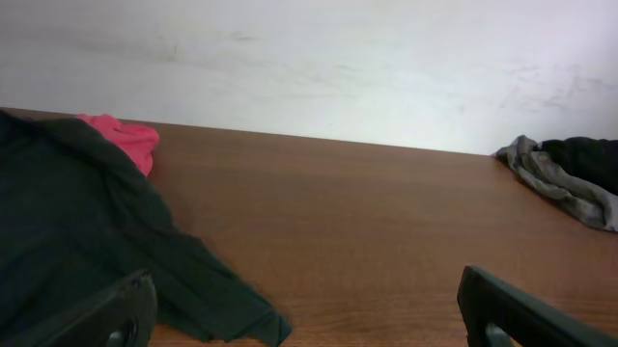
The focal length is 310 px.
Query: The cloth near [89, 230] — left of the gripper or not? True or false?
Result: true
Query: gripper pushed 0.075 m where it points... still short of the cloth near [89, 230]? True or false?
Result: true
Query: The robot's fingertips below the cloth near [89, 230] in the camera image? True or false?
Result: true
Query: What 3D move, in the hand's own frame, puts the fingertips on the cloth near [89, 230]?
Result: 0.211 m left / 0.108 m down / 0.172 m forward
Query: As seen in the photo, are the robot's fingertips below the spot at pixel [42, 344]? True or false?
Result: false
